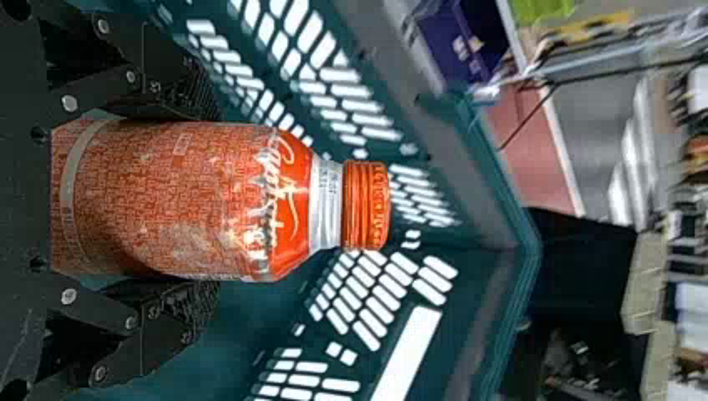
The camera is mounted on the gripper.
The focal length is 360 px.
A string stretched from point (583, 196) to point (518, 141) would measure 1.27 m.
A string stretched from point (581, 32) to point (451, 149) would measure 1.90 m.
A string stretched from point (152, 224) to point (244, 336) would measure 0.30 m.
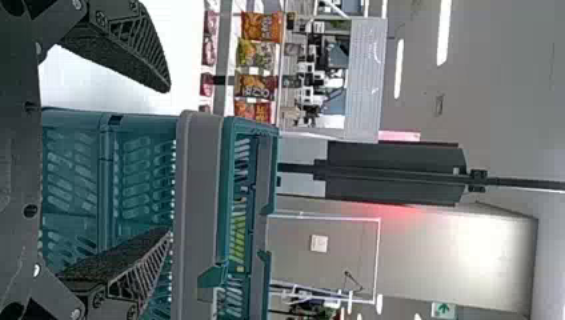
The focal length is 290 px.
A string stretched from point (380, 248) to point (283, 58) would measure 1.61 m.
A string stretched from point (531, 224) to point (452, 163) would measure 1.19 m.
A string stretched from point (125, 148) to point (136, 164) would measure 0.02 m.
